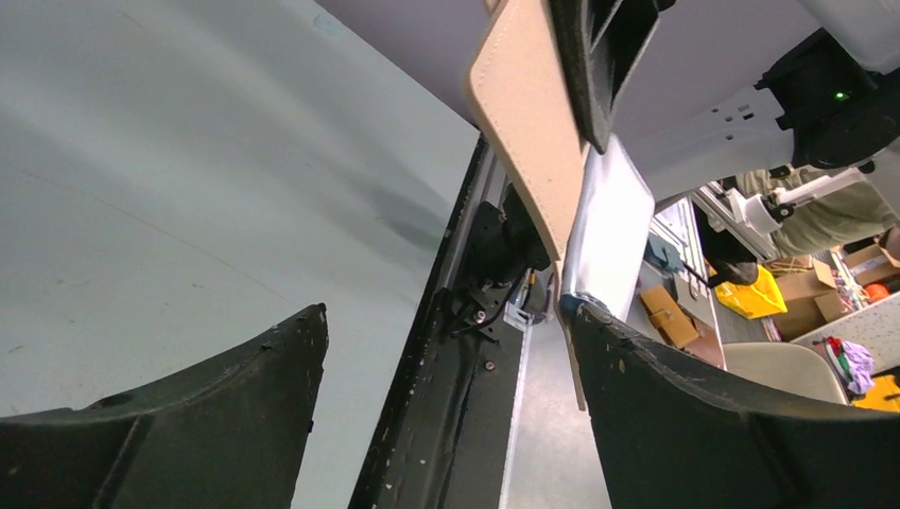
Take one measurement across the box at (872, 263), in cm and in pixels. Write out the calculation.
Physical span: about 27.2 cm
Endpoints: (866, 247), (879, 281)
Span in the image = sqrt((879 - 866)^2 + (281 - 247)^2) = 36 px
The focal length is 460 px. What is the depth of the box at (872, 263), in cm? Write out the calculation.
Depth = focal length * physical span / span in the image = 460 * 27.2 / 36 = 347.6 cm
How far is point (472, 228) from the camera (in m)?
0.580
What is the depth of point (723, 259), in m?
1.452
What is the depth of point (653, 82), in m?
0.664
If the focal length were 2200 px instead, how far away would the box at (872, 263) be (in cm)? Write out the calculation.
Depth = focal length * physical span / span in the image = 2200 * 27.2 / 36 = 1662.2 cm
